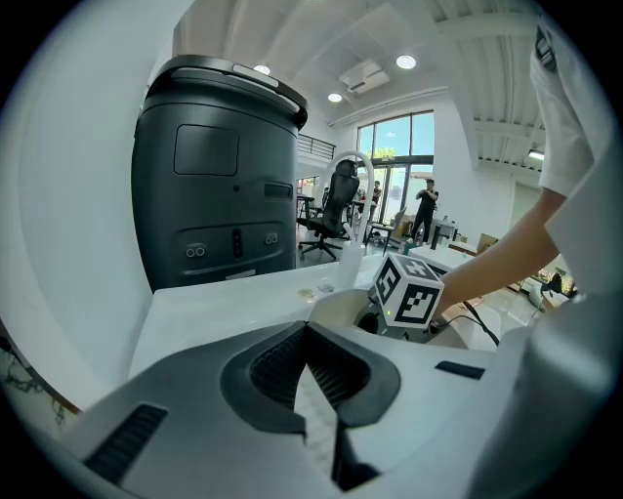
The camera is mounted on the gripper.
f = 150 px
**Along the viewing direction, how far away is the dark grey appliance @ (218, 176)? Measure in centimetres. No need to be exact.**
30 centimetres

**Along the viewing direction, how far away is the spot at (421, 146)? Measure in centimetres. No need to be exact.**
321 centimetres

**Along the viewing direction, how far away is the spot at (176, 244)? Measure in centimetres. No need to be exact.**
28 centimetres

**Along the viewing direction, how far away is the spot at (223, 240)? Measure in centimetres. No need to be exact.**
36 centimetres

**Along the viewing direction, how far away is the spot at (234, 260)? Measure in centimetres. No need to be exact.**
40 centimetres

